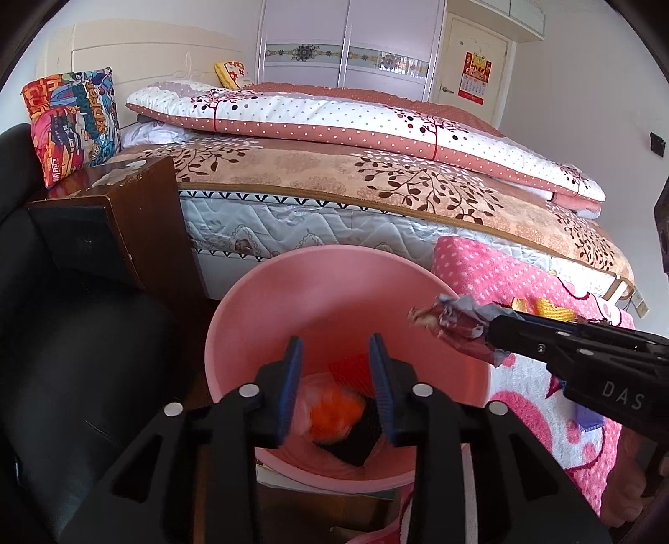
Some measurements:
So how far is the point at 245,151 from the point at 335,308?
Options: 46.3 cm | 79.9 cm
46.3 cm

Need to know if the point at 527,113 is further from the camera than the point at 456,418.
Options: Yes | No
Yes

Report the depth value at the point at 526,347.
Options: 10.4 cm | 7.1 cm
10.4 cm

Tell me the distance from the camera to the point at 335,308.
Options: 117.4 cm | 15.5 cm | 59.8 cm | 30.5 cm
30.5 cm

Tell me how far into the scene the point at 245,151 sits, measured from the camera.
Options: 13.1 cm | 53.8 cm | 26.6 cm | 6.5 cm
53.8 cm

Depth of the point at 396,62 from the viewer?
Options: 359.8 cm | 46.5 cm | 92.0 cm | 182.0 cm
182.0 cm

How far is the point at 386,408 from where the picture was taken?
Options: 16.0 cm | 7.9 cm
7.9 cm

